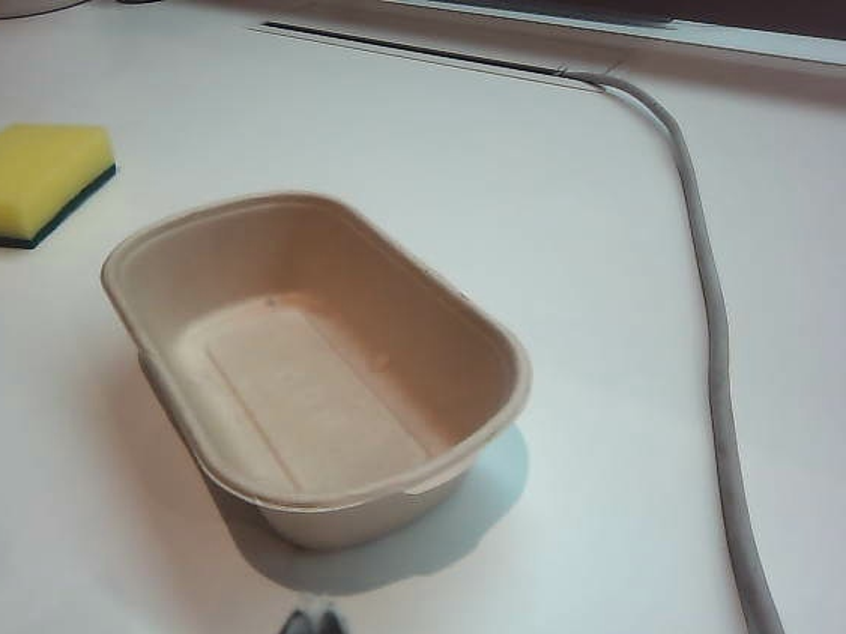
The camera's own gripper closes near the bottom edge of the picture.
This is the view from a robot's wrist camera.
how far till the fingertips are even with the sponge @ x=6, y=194 305 mm
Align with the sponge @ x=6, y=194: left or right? left
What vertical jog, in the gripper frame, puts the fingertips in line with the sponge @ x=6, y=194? 40 mm down
